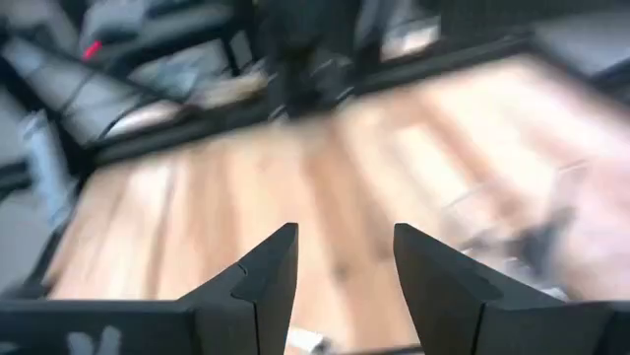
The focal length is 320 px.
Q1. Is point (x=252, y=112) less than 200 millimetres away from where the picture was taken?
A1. no

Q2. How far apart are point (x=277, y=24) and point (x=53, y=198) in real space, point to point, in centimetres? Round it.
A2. roughly 37 centimetres

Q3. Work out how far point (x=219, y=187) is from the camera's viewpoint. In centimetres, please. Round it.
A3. roughly 41 centimetres

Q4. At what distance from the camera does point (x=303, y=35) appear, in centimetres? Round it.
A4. roughly 42 centimetres

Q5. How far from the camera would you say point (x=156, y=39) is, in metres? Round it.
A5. roughly 0.71 metres

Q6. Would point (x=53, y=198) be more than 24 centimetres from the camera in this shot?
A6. yes

